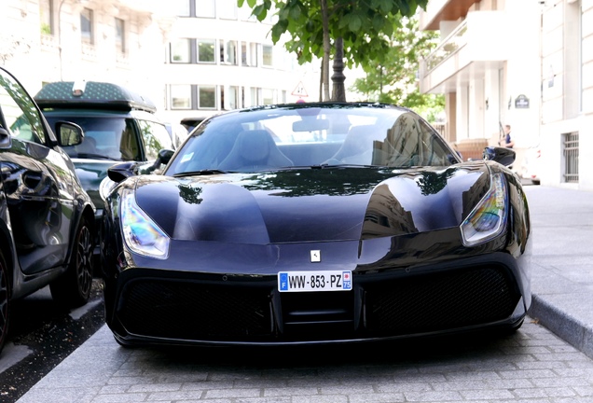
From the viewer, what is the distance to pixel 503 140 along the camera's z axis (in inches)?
1009

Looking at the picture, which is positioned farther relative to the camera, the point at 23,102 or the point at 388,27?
the point at 388,27

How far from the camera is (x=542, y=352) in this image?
14.5 ft

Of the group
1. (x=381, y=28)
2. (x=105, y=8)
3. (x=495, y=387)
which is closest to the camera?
(x=495, y=387)

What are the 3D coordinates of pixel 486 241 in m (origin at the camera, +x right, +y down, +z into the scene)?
(0.87, 0.18, 4.04)

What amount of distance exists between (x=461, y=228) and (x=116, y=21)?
36.7 m

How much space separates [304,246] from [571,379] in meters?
1.31

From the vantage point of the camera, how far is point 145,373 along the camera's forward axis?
4199 millimetres

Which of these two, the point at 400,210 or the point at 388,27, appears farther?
the point at 388,27

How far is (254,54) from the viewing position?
202 ft

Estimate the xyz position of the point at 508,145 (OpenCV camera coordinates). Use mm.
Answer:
(5892, -1567, 24562)

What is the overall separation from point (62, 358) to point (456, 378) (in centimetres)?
217

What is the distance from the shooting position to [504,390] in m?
3.70

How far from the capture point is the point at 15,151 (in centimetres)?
512

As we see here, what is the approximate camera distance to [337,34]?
1363cm

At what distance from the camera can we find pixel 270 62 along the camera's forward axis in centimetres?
6316

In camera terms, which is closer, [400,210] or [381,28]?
[400,210]

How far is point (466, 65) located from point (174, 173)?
24915 millimetres

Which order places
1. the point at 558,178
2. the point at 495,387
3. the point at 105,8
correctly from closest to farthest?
the point at 495,387 < the point at 558,178 < the point at 105,8

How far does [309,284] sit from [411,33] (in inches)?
1625

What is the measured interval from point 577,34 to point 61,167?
1518 centimetres

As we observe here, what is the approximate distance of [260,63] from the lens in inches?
2440

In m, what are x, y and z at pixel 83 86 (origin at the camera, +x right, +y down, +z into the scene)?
(-2.39, -1.29, 9.91)
